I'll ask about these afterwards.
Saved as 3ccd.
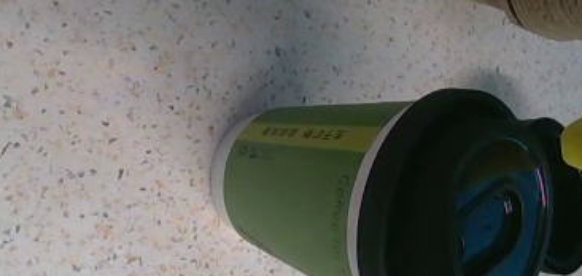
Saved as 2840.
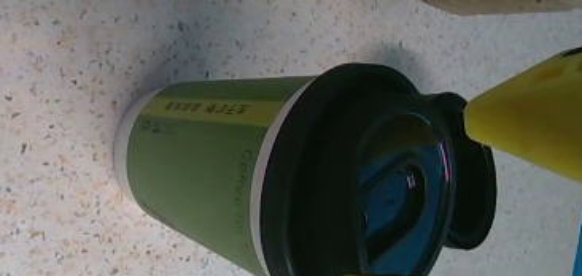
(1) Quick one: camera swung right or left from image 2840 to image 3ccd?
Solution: left
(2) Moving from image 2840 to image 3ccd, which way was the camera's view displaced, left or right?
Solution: left
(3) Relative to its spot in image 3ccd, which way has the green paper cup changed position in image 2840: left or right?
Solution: left
